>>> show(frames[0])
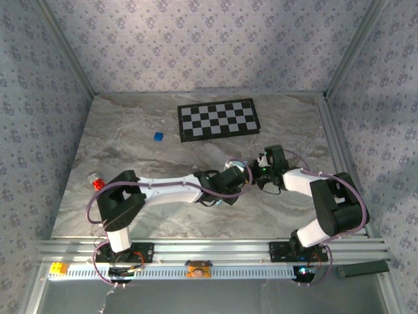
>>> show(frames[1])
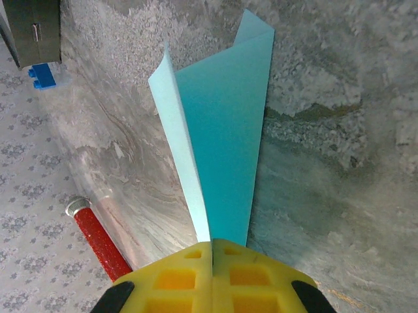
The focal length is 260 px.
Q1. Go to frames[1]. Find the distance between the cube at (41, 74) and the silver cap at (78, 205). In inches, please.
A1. Best guess: 12.2 in.

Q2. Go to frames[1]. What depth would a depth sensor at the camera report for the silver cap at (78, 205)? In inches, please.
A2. About 22.1 in from the camera.

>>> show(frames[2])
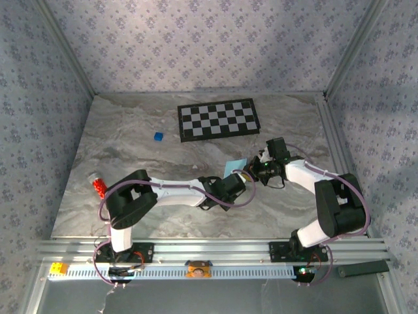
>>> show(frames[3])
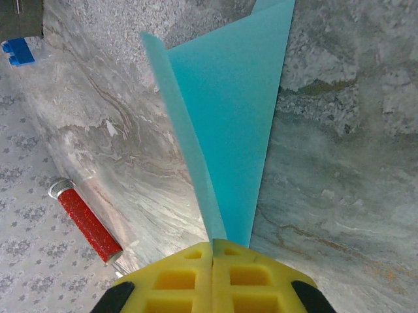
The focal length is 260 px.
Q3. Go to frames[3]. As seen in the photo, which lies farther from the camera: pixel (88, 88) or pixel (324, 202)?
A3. My answer is pixel (88, 88).

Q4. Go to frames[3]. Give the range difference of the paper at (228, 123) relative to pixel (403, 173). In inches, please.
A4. Roughly 1.6 in farther from the camera.

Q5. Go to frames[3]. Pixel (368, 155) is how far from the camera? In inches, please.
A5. 3.4 in from the camera.

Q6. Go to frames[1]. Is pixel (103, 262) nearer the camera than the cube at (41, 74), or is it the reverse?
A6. Closer: the cube at (41, 74)

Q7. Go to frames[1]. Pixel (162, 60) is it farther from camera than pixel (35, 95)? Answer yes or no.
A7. No

